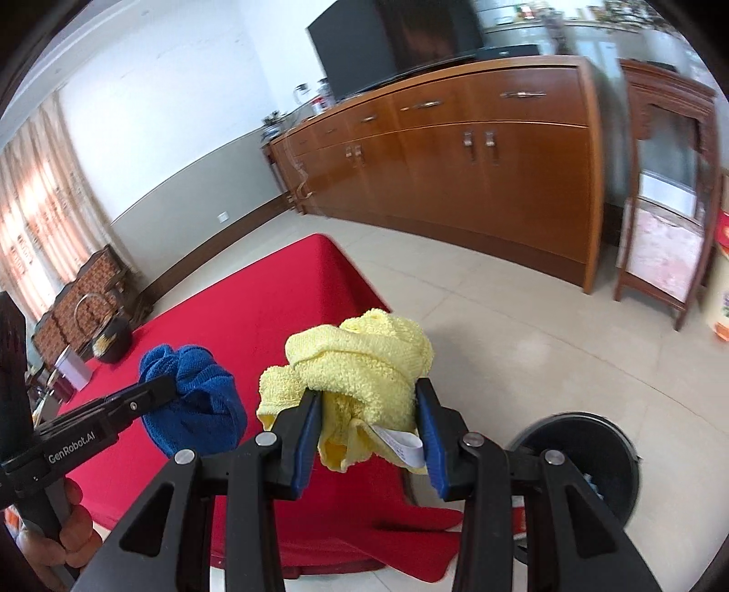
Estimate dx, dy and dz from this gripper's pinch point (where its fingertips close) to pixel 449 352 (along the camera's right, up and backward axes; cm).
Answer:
(24.3, -7.7, -67.3)

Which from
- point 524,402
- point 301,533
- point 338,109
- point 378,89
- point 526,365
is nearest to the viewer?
point 301,533

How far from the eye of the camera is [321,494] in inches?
6.77

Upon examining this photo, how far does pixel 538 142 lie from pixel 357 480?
0.912 m

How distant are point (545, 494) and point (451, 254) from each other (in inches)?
47.65

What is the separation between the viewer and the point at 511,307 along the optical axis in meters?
0.845

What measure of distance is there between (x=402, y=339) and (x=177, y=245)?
116.94 inches

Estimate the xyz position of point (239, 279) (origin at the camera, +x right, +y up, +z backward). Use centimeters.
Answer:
(-26.7, 7.2, -53.8)

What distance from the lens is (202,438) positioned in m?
0.141

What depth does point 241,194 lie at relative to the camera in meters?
2.468

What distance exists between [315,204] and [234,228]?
1.069 metres

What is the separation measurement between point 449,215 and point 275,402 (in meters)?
1.167

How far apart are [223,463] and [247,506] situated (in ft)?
0.077

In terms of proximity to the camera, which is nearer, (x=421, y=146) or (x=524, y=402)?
(x=524, y=402)

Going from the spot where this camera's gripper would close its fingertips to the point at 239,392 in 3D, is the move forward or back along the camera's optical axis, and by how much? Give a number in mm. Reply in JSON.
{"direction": "forward", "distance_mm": 154}

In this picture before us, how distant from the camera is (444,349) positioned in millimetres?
818

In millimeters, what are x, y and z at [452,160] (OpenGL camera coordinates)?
(318, 576, -906)

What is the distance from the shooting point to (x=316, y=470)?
18.8cm

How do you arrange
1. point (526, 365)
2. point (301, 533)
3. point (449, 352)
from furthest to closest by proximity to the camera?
point (449, 352), point (526, 365), point (301, 533)

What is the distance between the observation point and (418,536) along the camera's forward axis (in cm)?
22.1

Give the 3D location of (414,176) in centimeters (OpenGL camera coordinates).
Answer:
(20.8, 60.4, -111.6)

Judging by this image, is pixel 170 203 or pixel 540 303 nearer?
pixel 540 303

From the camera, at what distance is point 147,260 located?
2120 mm

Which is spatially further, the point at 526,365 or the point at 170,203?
the point at 170,203

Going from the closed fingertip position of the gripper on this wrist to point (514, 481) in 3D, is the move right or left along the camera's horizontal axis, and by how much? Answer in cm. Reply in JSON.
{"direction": "right", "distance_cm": 4.2}

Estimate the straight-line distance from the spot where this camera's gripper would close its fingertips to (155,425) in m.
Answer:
0.145

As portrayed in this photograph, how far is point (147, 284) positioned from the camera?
7.206 ft
